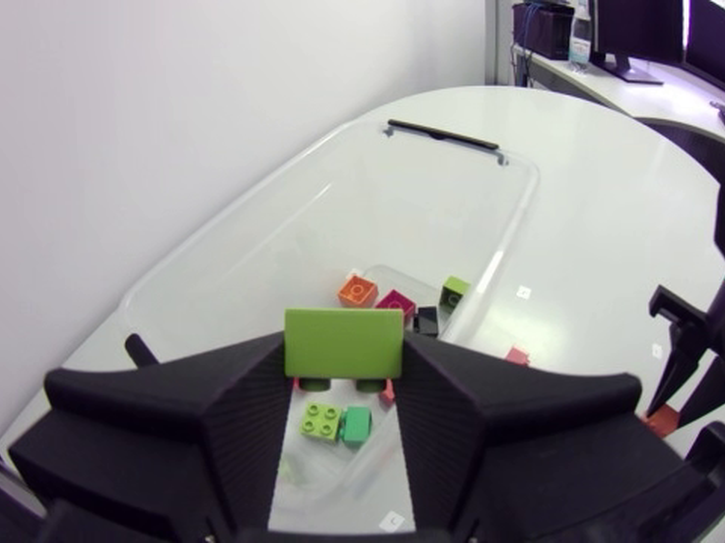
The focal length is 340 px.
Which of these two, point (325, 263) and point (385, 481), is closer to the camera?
point (385, 481)

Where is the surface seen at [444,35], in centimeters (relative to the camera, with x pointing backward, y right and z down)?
(-91.7, 28.8, -77.5)

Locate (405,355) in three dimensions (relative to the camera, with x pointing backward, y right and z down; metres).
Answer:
(-0.090, 0.012, 0.023)

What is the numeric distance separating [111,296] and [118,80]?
1.028 feet

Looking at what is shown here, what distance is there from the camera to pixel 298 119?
0.604 metres

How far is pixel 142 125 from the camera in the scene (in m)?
0.366

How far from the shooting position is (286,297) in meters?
0.310

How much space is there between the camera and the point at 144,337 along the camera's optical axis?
0.597 feet

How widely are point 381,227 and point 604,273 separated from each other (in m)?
0.301

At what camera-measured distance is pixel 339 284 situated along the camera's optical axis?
37.3cm

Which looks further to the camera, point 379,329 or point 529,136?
point 529,136

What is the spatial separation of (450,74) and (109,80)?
108.8cm

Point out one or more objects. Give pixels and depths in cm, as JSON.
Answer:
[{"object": "container", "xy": [251, 227], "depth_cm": 25.5}, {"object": "lime-green brick", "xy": [343, 343], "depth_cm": 9.3}]

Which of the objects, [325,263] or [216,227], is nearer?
[216,227]

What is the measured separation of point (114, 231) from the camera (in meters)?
0.389

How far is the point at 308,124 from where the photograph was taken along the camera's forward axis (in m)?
0.630

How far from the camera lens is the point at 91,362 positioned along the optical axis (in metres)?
0.355

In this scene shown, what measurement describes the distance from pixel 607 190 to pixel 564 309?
29.1 centimetres
